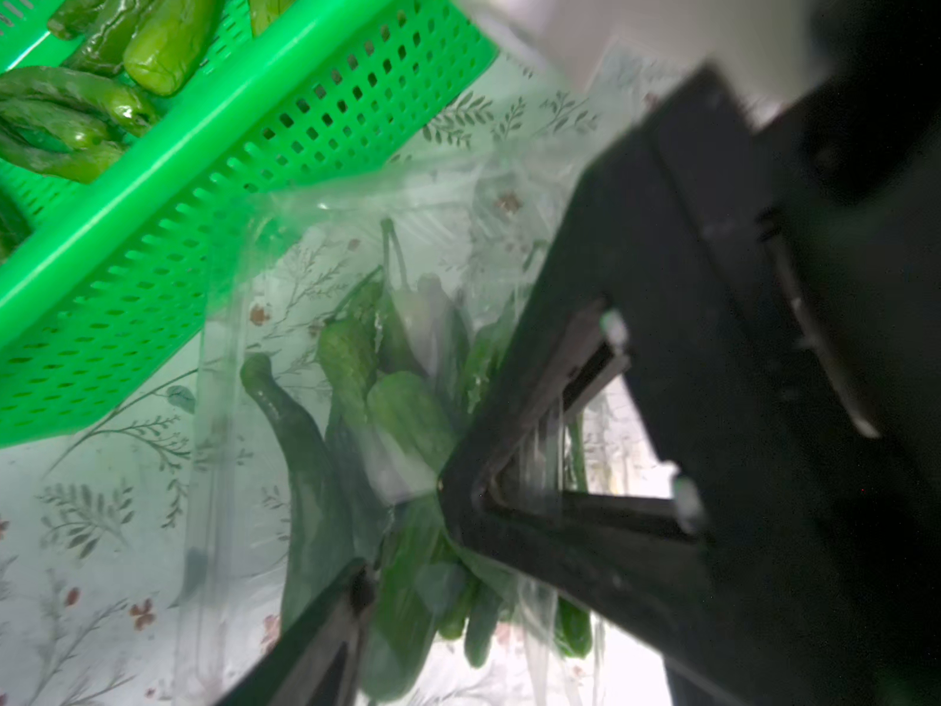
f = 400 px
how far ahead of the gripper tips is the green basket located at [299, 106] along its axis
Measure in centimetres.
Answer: About 9.3 cm along the axis.
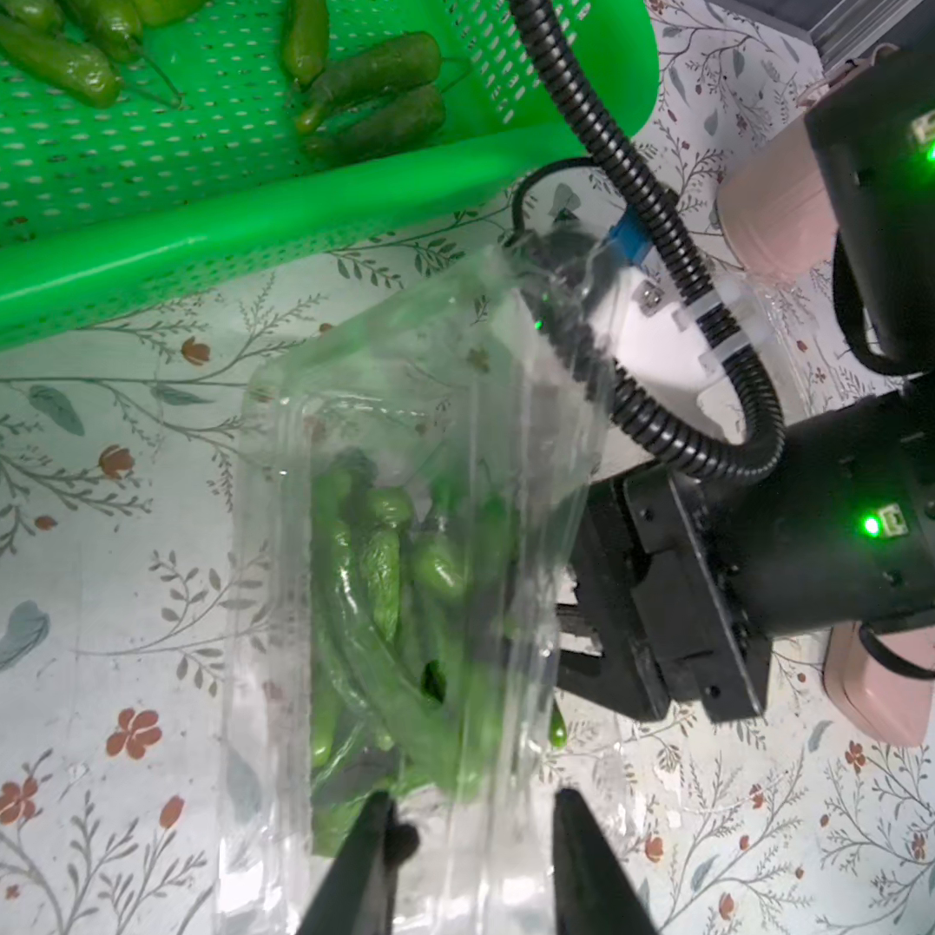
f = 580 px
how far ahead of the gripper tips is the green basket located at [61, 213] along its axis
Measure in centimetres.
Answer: About 18.7 cm along the axis.
